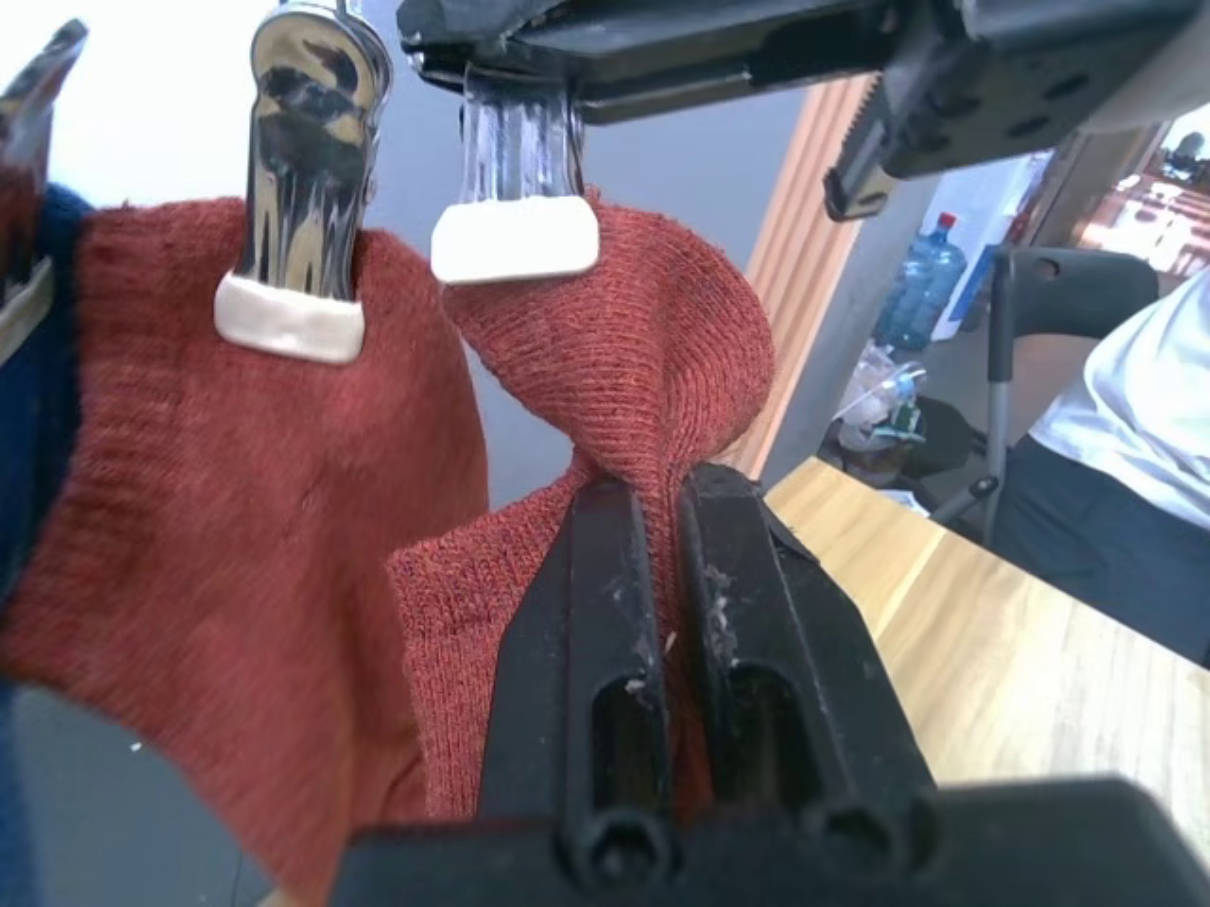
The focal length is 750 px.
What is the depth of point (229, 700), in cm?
12.0
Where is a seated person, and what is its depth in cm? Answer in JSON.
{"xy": [1135, 435], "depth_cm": 83.0}
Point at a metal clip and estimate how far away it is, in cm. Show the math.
Location: (299, 180)
Opposite edges: (249, 172), (369, 185)
Span in pixels = √((369 - 249)² + (185 - 172)²) = 121 px
True span ≈ 1.6 cm
Distance = focal length · true span / span in pixels = 750 · 1.6 / 121 = 9.9 cm
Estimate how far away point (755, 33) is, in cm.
10.4
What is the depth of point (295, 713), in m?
0.12
